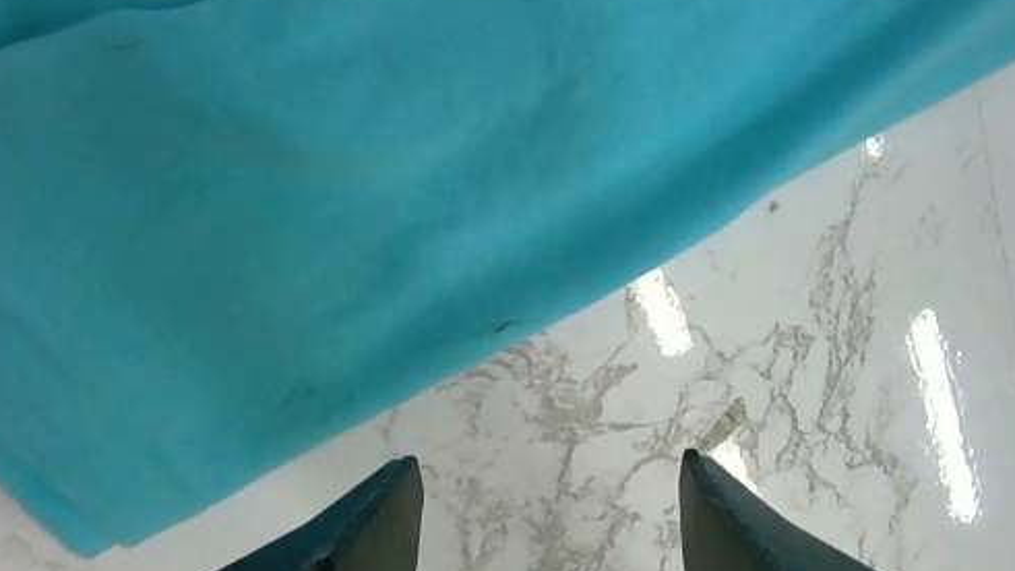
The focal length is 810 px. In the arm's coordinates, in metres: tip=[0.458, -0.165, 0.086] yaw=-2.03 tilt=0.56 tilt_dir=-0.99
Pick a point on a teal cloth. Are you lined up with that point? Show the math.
Teal cloth: at (255, 147)
Spot straight below the gripper: (466, 342)
Gap right in the picture ≈ -0.045 m
Gap up in the picture ≈ 0.051 m
Picture right, in the arm's axes = (cos(yaw), sin(yaw)) = (cos(-2.03), sin(-2.03)) = (-0.443, -0.896)
Picture up, in the arm's axes = (-sin(yaw), cos(yaw)) = (0.896, -0.443)
Move = gap right × picture right + gap up × picture up = -0.045 × (-0.443, -0.896) + 0.051 × (0.896, -0.443) = (0.066, 0.018) m
Target = tip + move = (0.458, -0.165) + (0.066, 0.018) = (0.524, -0.147) m
Length of the move = √(0.066² + 0.018²) = 0.068 m
Lined up (within 0.02 m)? 0.068 ≥ 0.02, so no
